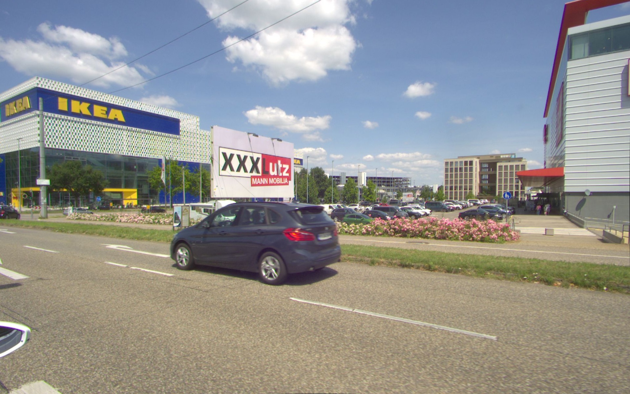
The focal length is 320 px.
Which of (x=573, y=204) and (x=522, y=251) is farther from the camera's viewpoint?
(x=573, y=204)

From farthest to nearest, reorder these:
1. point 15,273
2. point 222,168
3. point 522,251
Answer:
point 222,168 → point 522,251 → point 15,273

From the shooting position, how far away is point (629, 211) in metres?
40.7

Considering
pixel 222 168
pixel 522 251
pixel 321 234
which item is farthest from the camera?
pixel 222 168

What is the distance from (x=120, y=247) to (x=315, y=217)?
8813 mm

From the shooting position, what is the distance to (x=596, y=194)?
42.5 metres

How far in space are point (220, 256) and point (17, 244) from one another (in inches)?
405

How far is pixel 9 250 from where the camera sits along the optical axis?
10.5m

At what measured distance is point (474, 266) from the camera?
282 inches

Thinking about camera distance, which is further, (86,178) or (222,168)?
(86,178)

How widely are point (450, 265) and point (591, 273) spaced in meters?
2.53

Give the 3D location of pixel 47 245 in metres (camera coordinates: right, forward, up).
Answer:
(-9.79, 11.74, -1.48)

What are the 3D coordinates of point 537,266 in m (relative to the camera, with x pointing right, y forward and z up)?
(4.74, 6.88, -1.30)

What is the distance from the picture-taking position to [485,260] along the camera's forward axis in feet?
25.0

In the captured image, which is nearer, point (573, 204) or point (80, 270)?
point (80, 270)

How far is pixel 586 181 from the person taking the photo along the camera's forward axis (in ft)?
141

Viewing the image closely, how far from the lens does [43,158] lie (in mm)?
32998

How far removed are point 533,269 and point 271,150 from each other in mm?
19478

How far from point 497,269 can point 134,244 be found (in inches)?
469

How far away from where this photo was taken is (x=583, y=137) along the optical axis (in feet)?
141

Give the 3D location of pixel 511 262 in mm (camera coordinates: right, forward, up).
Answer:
(4480, 7354, -1315)

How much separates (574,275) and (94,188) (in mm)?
89196

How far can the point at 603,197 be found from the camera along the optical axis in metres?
42.1
